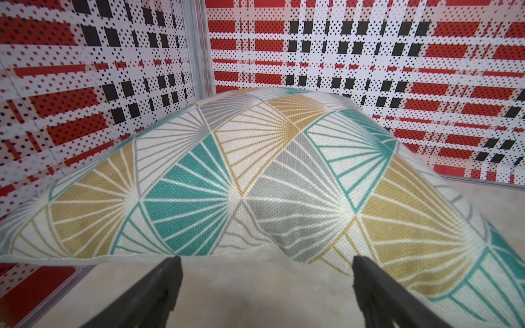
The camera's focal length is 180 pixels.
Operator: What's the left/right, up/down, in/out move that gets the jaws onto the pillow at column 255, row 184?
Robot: Left by 0.3 inches, up by 0.6 inches, forward by 1.9 inches.
